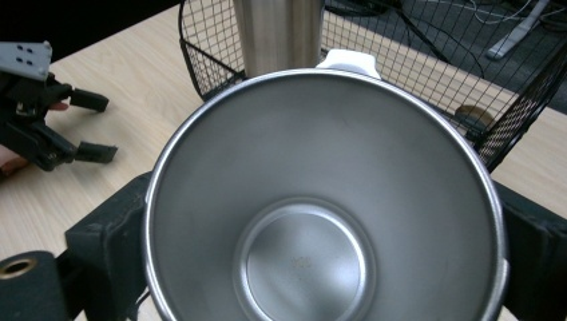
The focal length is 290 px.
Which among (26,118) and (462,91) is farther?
(462,91)

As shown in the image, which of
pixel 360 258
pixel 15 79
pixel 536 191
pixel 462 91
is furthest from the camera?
pixel 462 91

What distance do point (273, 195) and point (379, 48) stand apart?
0.444m

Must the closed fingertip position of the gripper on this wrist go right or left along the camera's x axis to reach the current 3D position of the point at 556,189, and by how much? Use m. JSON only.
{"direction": "right", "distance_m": 0.296}

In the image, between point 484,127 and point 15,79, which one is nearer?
point 15,79

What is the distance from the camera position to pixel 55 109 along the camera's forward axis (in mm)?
363

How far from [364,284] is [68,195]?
35.8 centimetres

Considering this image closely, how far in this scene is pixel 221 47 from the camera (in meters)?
0.481

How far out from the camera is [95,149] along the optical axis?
324mm

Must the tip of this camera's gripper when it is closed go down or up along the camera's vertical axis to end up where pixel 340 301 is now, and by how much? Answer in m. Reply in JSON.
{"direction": "down", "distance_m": 0.040}

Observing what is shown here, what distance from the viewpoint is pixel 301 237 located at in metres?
0.103

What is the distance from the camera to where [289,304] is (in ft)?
0.312

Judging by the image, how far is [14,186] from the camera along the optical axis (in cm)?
33.7

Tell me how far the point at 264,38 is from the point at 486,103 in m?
0.327

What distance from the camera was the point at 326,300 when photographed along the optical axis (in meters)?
0.095

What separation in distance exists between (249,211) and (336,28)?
0.488m

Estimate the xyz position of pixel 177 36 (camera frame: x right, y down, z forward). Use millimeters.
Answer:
(-184, -214, 503)

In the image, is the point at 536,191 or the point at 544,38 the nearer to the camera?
the point at 536,191

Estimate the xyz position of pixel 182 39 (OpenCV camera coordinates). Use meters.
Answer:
(-0.113, -0.136, 0.325)

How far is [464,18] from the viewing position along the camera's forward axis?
163.6cm

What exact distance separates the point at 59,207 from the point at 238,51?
328 millimetres

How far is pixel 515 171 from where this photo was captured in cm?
33.5

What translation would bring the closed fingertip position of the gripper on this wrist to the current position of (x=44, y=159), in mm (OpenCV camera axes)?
(-248, -7, 177)

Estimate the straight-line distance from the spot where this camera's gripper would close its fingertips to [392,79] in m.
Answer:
0.374

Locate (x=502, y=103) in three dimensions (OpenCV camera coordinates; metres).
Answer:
(0.302, -0.078, 0.398)

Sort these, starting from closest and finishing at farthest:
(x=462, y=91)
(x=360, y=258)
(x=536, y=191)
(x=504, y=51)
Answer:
1. (x=360, y=258)
2. (x=536, y=191)
3. (x=462, y=91)
4. (x=504, y=51)
